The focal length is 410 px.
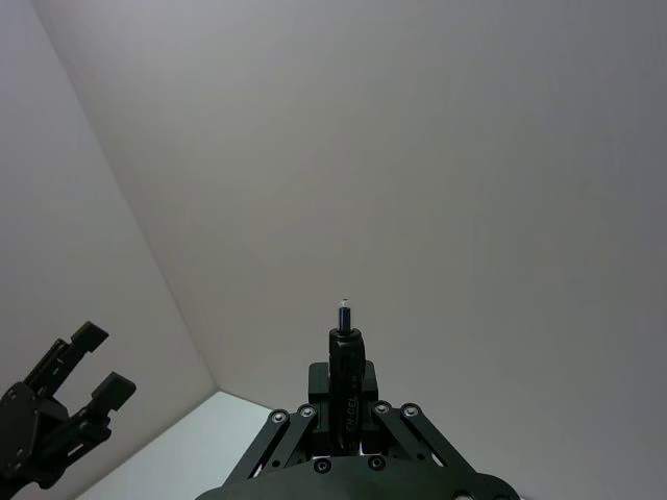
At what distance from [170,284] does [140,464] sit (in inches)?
13.32

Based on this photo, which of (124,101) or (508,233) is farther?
(124,101)

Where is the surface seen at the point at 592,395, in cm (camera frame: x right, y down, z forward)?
(21.1, 11.7, 32.7)

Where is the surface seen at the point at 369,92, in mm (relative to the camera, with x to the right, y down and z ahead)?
(34, -138, 357)

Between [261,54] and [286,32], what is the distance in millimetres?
44

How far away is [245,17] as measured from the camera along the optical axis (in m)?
0.41

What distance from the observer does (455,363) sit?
0.41 m

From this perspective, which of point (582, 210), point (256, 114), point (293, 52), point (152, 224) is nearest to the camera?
point (582, 210)

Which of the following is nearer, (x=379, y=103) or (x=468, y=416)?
(x=379, y=103)

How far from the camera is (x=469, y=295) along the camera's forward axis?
369 mm

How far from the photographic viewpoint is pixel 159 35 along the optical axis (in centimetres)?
51.3

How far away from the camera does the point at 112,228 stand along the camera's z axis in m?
0.75

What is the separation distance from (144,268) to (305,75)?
0.55m

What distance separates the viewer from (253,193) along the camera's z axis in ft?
1.72

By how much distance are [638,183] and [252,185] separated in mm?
393

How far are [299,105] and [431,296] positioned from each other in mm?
231

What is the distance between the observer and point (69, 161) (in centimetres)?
70.4

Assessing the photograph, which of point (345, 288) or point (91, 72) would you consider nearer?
point (345, 288)

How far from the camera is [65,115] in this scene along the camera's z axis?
700 millimetres

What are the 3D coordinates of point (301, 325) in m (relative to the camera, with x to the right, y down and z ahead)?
(-0.039, 0.104, 0.568)

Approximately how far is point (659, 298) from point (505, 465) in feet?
0.80

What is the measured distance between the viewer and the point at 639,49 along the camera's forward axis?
0.751 ft

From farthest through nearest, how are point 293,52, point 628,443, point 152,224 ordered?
point 152,224 > point 293,52 > point 628,443
